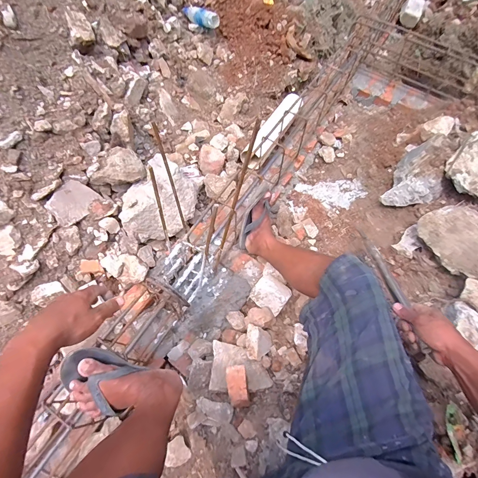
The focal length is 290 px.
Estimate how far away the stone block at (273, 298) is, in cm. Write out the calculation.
Edges: (255, 283), (285, 304)
True span ≈ 10.7 cm
Apparent span = √((285 − 255)² + (304 − 283)²) = 37 px
Depth = focal length × true span / apparent span = 290 × 10.7 / 37 = 83.9 cm
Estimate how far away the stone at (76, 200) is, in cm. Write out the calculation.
Edges: (44, 205), (116, 206)
True span ≈ 21.7 cm
Apparent span = √((116 − 44)² + (206 − 205)²) = 72 px
Depth = focal length × true span / apparent span = 290 × 21.7 / 72 = 87.4 cm
